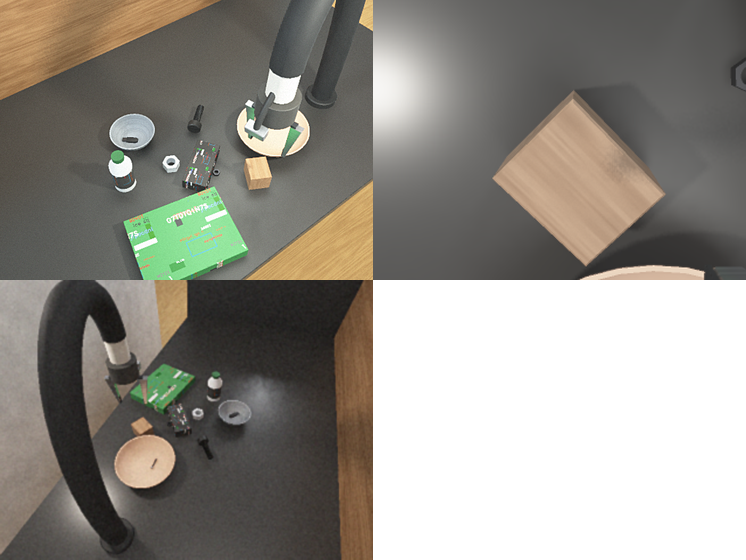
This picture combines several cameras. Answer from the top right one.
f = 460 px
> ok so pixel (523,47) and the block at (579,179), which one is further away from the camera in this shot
Pixel (523,47).
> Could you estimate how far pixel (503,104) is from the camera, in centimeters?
About 25.4cm.
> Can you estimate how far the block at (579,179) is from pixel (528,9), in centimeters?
About 9.7cm.
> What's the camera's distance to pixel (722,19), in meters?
About 0.241m.
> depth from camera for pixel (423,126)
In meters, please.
About 0.258m.
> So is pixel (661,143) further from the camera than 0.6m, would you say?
No.
